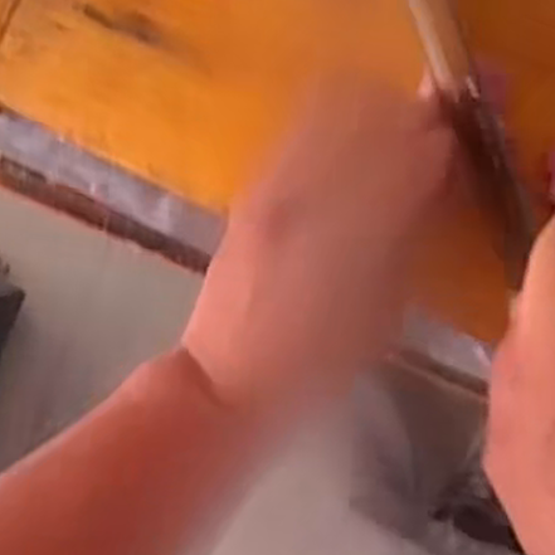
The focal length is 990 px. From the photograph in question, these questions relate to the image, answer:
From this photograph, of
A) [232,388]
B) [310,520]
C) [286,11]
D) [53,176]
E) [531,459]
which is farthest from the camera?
[310,520]

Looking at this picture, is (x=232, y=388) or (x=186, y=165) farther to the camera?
(x=186, y=165)

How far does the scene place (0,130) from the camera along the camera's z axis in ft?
1.61

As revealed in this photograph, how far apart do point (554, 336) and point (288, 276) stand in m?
0.10

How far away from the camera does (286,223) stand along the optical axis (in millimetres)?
357

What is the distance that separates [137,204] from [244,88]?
0.282 feet

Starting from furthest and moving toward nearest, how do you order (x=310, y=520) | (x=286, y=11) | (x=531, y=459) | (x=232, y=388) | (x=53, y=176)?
(x=310, y=520)
(x=53, y=176)
(x=286, y=11)
(x=232, y=388)
(x=531, y=459)

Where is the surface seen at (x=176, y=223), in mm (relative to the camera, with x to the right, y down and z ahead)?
(-49, -26, 482)

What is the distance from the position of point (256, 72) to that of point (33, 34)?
0.10 m

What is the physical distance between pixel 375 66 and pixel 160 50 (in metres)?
0.10

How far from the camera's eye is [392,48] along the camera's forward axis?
0.42 metres

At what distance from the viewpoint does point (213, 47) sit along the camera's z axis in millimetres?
438

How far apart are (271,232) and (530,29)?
149 mm

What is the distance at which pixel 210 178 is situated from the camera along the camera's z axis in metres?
0.44

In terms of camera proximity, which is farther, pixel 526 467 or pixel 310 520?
pixel 310 520

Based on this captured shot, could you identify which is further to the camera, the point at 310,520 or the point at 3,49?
the point at 310,520

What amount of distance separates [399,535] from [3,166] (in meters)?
0.36

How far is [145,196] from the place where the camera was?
0.48m

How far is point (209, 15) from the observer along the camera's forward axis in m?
0.44

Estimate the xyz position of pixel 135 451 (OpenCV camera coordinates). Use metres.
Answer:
(-0.052, 0.064, 0.367)

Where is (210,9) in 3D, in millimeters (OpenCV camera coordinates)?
(-29, -118, 436)

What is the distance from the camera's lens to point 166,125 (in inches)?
17.47

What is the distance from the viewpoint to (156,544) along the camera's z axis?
36.4 centimetres
